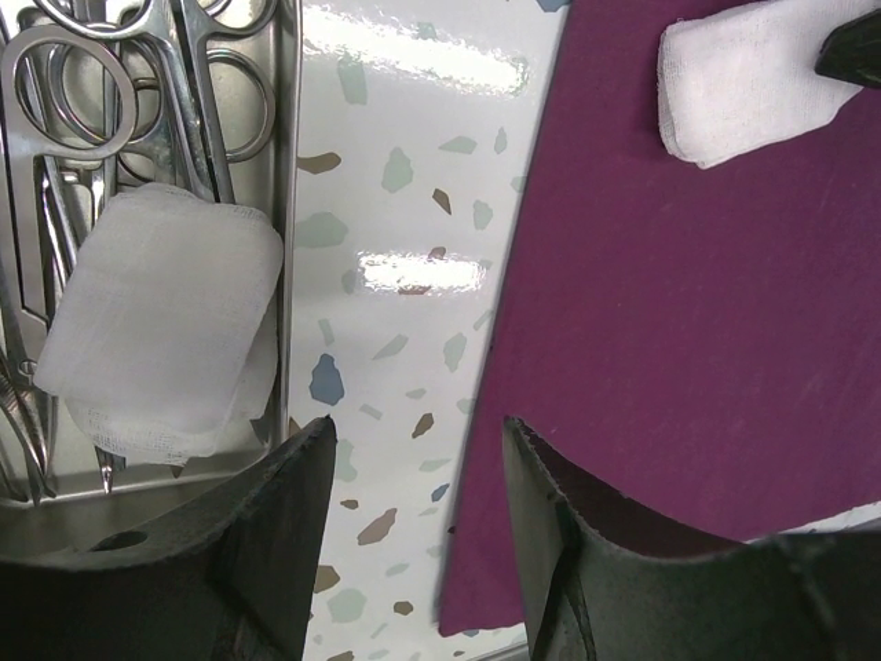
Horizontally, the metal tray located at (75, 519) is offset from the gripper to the left.
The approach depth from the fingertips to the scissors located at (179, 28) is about 5.7 cm.
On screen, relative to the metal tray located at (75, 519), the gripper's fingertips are higher.
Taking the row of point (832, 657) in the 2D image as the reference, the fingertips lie above it.
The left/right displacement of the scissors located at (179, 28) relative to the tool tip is 5.5 cm left.
